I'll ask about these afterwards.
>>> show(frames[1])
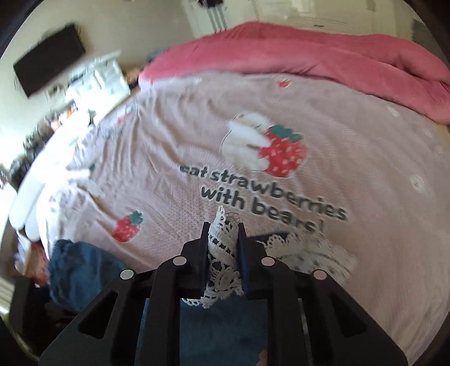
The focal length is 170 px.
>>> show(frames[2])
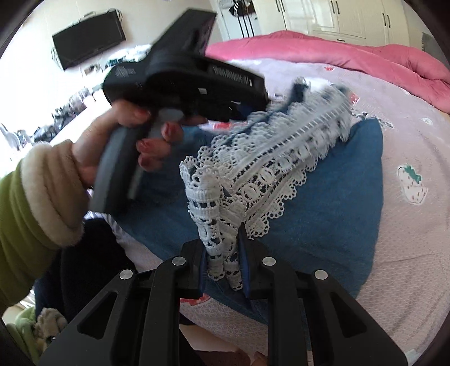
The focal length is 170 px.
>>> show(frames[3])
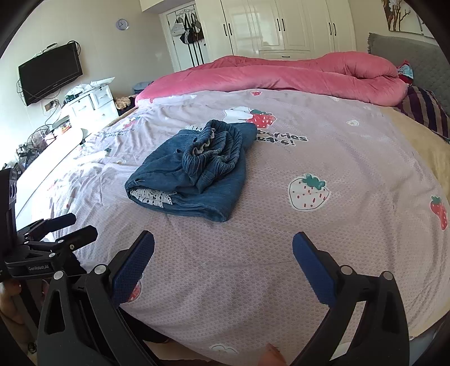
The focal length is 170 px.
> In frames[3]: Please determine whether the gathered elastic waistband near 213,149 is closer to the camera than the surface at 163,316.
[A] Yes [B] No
[B]
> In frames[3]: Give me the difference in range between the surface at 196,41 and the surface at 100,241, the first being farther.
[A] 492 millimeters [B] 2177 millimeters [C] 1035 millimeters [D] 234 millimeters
[B]
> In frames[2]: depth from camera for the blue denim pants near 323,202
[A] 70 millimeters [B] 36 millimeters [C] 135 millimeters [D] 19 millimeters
[C]
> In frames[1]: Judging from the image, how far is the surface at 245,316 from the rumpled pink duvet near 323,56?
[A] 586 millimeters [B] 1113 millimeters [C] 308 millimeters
[A]
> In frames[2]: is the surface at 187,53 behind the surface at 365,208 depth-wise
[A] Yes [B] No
[B]
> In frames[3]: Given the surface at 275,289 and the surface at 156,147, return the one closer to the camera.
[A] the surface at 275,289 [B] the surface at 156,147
[A]
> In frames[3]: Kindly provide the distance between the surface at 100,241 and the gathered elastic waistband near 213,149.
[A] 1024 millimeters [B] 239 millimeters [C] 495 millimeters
[B]
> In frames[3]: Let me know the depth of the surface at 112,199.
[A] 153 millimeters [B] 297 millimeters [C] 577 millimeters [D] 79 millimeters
[B]
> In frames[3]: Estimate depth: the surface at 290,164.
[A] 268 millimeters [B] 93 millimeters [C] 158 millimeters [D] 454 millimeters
[A]
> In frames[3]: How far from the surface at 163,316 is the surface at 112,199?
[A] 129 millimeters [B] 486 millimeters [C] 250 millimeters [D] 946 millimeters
[C]
